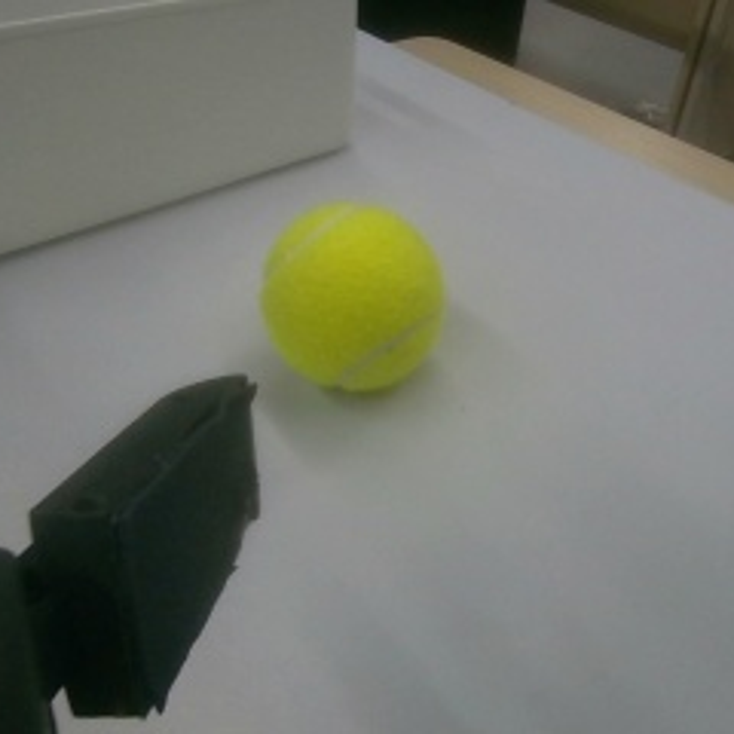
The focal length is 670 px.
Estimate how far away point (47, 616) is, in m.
0.060
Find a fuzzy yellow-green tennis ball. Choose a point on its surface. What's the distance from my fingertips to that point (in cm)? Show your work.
Where the fingertips would meet: at (504, 405), depth ≈ 11.2 cm
Fuzzy yellow-green tennis ball: at (350, 298), depth ≈ 21.3 cm
Ahead = object depth - fingertip depth = 21.3 - 11.2 = 10.1 cm
Right of the fingertips ≈ -4.1 cm
Down from the fingertips ≈ -2.8 cm
Total distance = sqrt(ahead^2 + right^2 + down^2) = sqrt(10.1^2 + (-4.1)^2 + (-2.8)^2) = 11.3 cm
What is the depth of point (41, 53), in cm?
26.1
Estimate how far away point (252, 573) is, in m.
0.201
